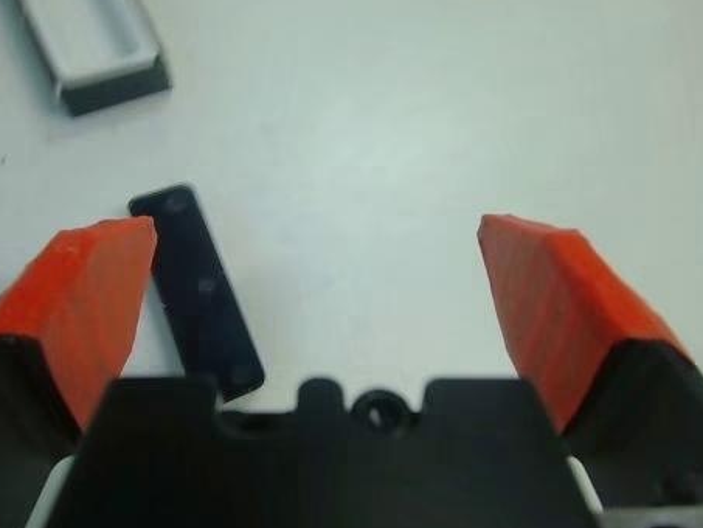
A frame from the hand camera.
1. Seen from the camera, which is farther off, pixel <33, 173> or pixel <494, 78>?
Pixel <494, 78>.
2. Estimate the distance that separates pixel <228, 494> and pixel <494, 78>. A rough figure will do.
About 26 centimeters.
3. Find the depth of pixel <292, 270>. A rough figure will do.
About 20 centimeters.
